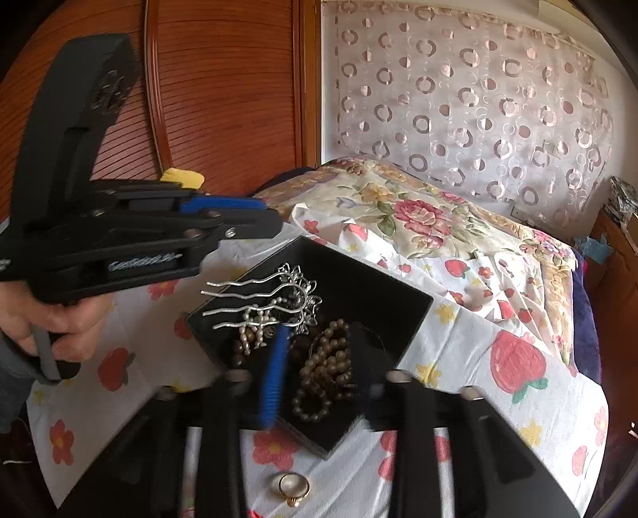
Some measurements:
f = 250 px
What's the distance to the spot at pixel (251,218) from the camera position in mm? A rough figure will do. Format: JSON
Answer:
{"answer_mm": 134}
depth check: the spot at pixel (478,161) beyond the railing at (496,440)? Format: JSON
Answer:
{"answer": null}
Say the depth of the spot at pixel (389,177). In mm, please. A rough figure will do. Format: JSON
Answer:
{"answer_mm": 1128}
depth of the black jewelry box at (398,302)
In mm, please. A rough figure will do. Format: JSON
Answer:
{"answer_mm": 177}
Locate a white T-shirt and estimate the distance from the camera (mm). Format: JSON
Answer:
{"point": null, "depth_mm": null}
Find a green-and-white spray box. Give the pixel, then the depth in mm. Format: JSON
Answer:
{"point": null, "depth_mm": null}
